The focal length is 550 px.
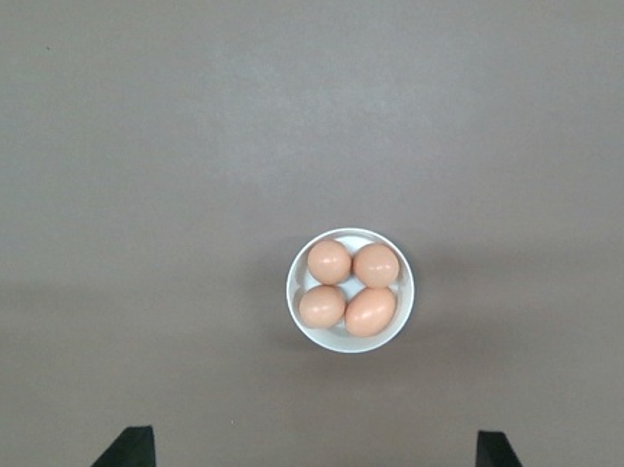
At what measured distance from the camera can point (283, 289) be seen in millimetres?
559

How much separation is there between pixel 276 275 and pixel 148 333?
0.146 m

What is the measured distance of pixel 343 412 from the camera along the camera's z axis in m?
0.568

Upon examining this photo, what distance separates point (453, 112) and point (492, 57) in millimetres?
63

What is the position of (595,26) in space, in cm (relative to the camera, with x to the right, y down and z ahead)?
(27.2, -20.0, 50.5)

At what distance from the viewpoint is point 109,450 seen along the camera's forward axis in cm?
13.6

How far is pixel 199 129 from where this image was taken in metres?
0.549

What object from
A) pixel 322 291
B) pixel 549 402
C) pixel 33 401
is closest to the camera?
pixel 322 291

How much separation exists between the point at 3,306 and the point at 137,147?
0.720 feet

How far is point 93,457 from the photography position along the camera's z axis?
59.6cm

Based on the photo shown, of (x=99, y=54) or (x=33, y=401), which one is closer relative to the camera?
(x=99, y=54)

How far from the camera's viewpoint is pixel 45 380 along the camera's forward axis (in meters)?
0.590

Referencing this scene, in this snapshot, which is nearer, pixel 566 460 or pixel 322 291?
pixel 322 291

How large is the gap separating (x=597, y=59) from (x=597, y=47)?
1.2 centimetres

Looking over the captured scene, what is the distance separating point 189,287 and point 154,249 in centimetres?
5.2

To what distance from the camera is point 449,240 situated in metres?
0.539

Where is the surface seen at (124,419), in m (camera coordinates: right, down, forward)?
(-0.197, 0.197, 0.589)

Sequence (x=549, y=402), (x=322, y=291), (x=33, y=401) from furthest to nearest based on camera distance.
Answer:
(x=33, y=401), (x=549, y=402), (x=322, y=291)

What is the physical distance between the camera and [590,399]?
54.4cm

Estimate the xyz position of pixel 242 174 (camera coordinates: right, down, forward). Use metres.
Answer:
(-0.068, -0.058, 0.550)

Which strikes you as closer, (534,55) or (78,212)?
(534,55)

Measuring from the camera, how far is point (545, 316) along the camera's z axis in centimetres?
53.9

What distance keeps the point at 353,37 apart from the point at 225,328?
316 millimetres
